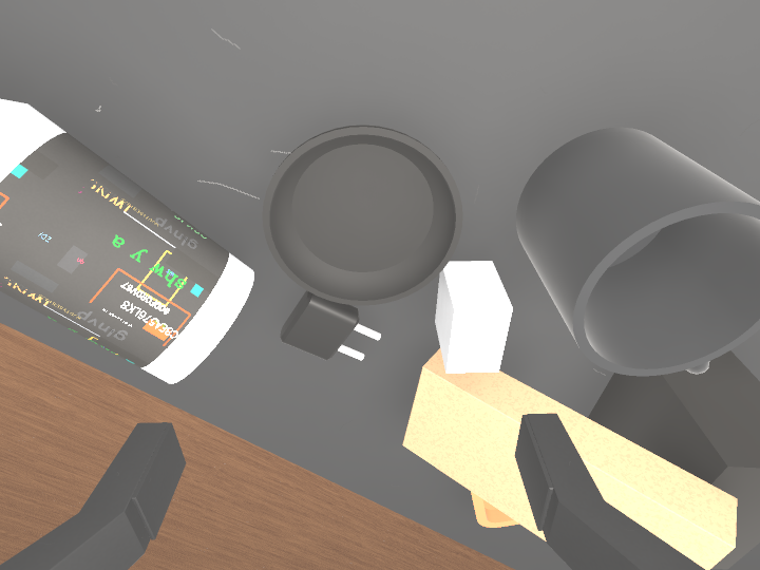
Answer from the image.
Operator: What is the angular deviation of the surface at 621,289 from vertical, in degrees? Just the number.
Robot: 0
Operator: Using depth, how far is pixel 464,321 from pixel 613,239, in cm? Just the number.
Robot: 8.0
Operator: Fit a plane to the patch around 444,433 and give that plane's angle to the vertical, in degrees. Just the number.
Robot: 53
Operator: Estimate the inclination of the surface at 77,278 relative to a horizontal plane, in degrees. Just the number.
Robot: 20
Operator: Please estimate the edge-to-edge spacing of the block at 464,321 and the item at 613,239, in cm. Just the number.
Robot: 1.8
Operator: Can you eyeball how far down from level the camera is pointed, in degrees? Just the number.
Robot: 54
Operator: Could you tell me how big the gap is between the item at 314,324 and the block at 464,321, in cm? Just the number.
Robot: 3.3
